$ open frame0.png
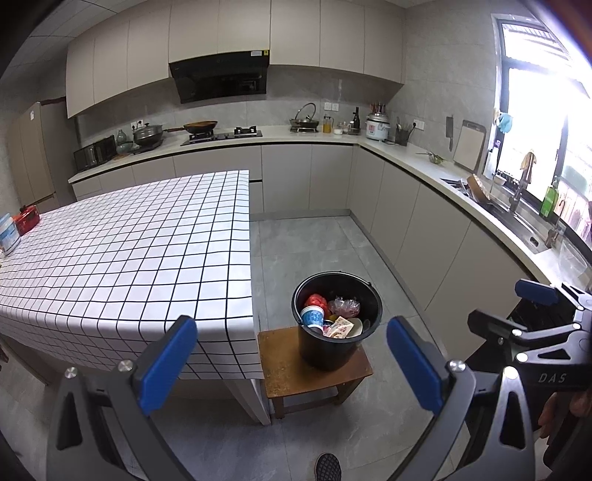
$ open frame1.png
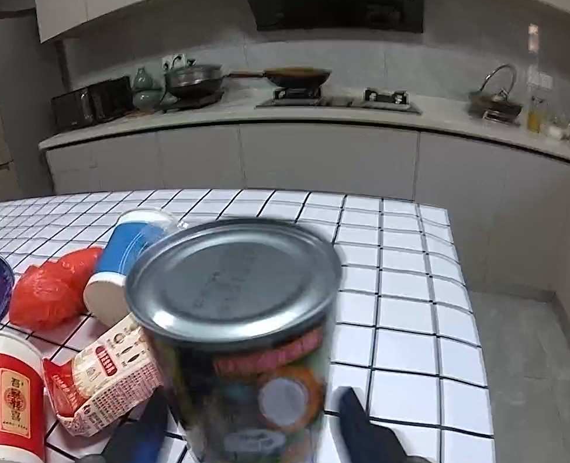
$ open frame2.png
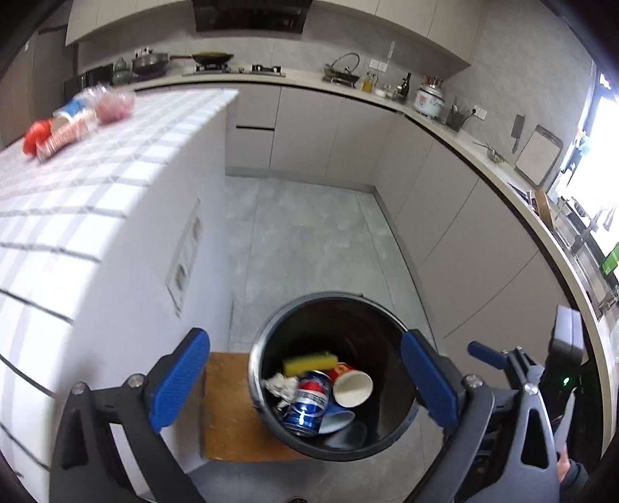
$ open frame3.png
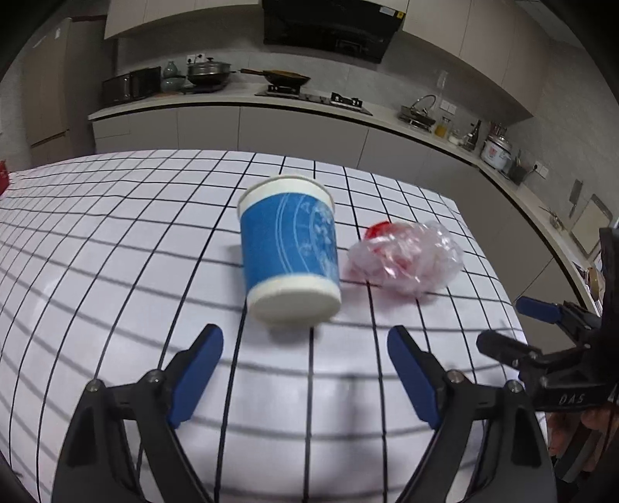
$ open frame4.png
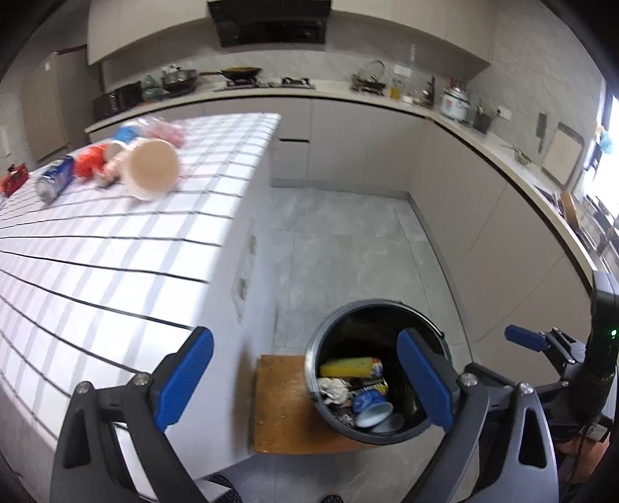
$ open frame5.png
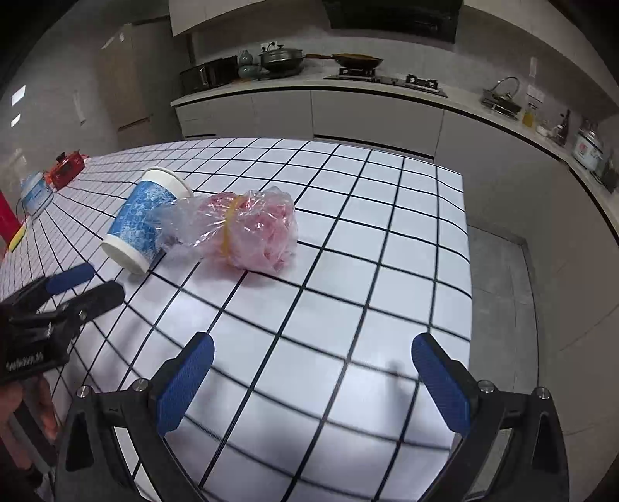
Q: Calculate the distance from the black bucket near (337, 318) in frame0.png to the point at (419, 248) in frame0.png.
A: Approximately 0.935 m.
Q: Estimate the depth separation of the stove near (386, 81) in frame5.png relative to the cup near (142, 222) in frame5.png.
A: Approximately 0.873 m.
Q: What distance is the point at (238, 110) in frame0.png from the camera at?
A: Approximately 1.933 m.
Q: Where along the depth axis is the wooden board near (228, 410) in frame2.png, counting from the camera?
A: Approximately 0.407 m.
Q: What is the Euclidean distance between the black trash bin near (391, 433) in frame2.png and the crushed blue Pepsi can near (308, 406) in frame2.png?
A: Approximately 0.134 m.
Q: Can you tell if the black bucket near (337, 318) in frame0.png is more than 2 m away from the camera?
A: No.
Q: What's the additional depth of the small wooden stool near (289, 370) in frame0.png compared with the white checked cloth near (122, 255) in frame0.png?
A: Approximately 0.254 m.
